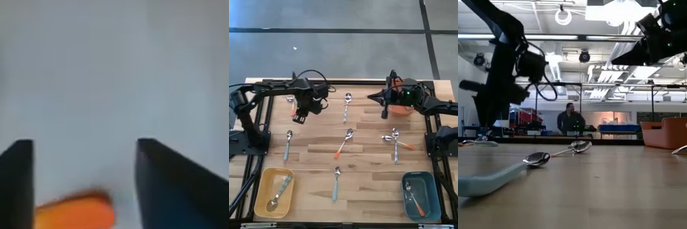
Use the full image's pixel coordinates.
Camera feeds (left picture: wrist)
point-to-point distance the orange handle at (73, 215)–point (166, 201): 9.7 centimeters.
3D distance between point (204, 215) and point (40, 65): 8.2 centimeters.
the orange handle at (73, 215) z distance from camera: 18.1 centimeters.
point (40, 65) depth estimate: 14.3 centimeters.
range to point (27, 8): 13.1 centimeters.
